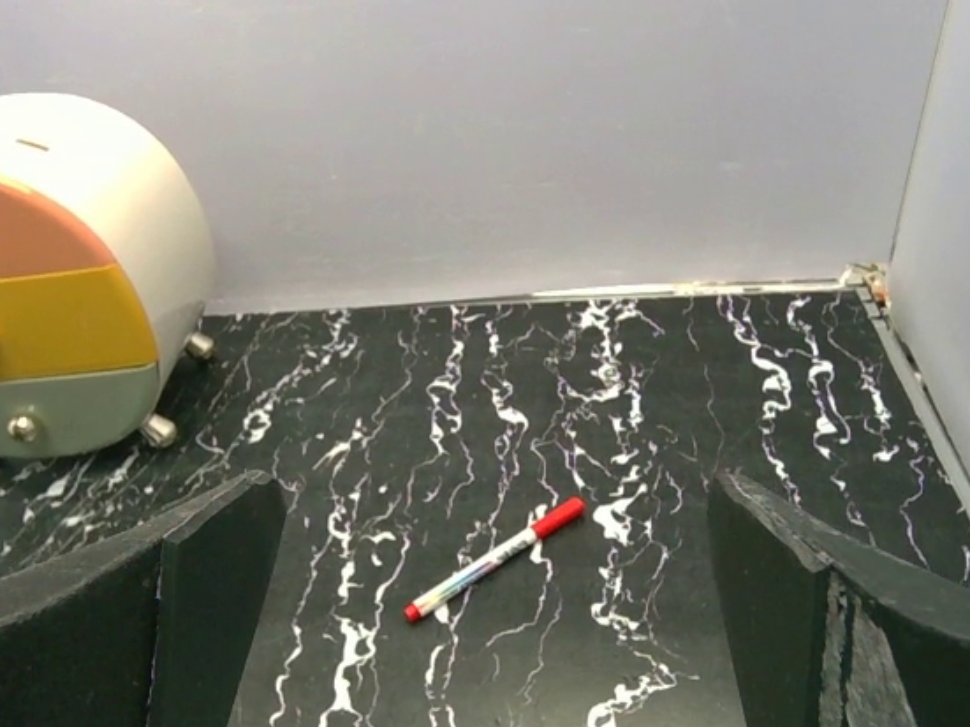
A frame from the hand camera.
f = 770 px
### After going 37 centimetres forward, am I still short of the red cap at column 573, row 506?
No

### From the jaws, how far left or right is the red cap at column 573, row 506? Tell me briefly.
Best guess: 4.1 centimetres right.

